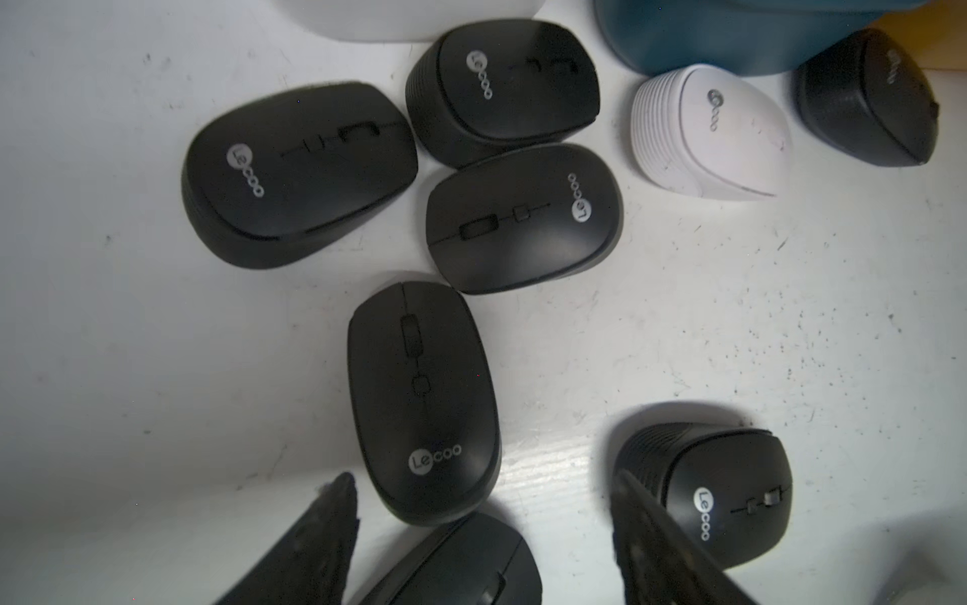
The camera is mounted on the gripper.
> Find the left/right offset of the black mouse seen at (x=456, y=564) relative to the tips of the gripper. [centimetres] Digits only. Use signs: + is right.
-1.1
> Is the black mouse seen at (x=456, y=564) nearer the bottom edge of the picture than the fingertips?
yes
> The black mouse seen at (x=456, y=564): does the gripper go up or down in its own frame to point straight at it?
down
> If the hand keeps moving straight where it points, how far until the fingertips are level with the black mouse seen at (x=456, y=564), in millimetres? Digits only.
18
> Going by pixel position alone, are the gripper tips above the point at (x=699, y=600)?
yes
